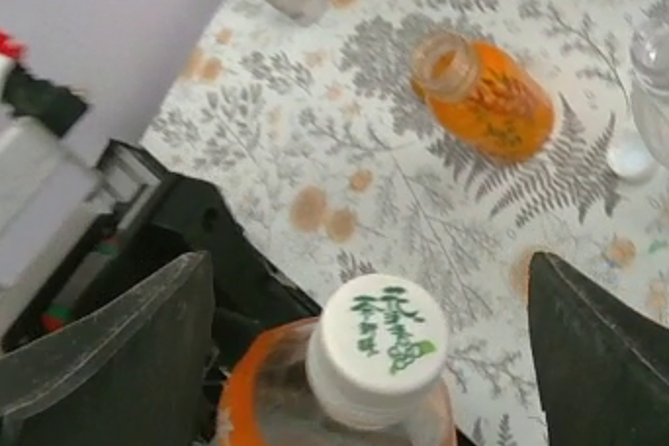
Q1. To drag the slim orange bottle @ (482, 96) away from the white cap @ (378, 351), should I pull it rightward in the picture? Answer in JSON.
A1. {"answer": "yes"}

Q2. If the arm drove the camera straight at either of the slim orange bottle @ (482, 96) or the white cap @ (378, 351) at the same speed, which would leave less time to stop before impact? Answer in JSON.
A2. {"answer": "the white cap"}

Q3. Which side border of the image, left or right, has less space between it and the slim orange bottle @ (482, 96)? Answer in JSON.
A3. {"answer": "right"}

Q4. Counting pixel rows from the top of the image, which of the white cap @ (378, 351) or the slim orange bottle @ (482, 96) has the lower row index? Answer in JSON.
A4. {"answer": "the slim orange bottle"}

